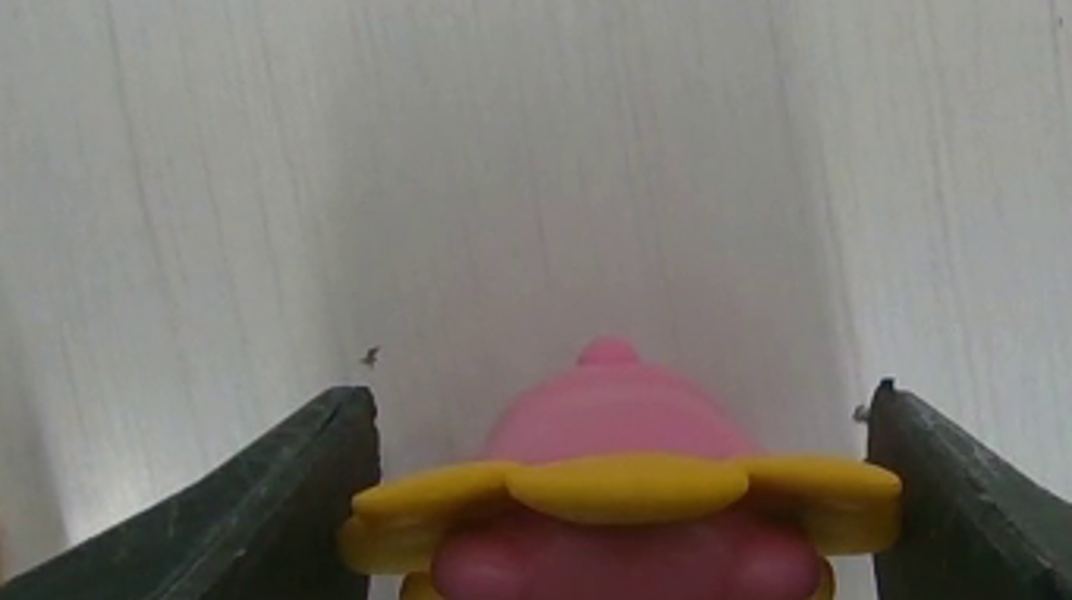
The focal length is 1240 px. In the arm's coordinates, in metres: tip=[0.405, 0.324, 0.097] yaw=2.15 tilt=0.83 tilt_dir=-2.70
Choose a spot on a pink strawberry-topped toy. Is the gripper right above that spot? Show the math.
Pink strawberry-topped toy: pixel (620, 554)
Where the gripper would land: (623, 416)
Error right in the image ≈ -0.005 m
Error up in the image ≈ -0.006 m
Image right, in the arm's axes = (cos(yaw), sin(yaw)) = (cos(2.15), sin(2.15)) = (-0.547, 0.837)
Image up, in the arm's axes = (-sin(yaw), cos(yaw)) = (-0.837, -0.547)
Move = error right × image right + error up × image up = -0.005 × (-0.547, 0.837) + (-0.006) × (-0.837, -0.547) = (0.008, -0.001) m
Goal = tip + move = (0.405, 0.324) + (0.008, -0.001) = (0.413, 0.323) m
Distance to move = √(0.008² + (-0.001)²) = 0.008 m
Lined up (within 0.02 m)? 0.008 < 0.02, so yes
